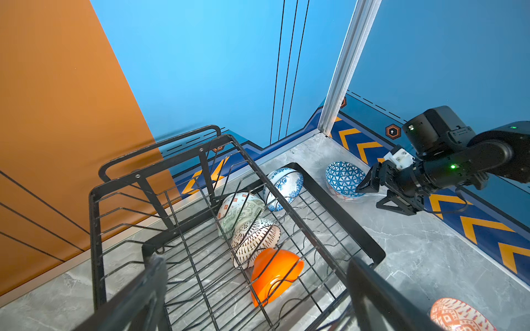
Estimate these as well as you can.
[request] Could you tell me the width of the plain orange bowl at (269,283)?
[reply] Roughly 9.3cm
[request] What's the as-the-crow-flies distance from the plain orange bowl at (269,283) to the blue bowl at (345,176)?
[reply] Roughly 34.2cm
[request] What's the distance to the plain orange bowl at (269,283) from the camera position?
[reply] Roughly 33.6cm
